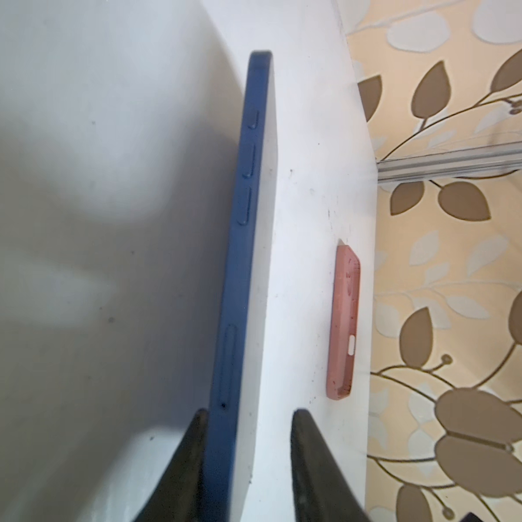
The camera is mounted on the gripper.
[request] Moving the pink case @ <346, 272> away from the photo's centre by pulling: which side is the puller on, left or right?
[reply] Right
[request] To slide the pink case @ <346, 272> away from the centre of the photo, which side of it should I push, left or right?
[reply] Left
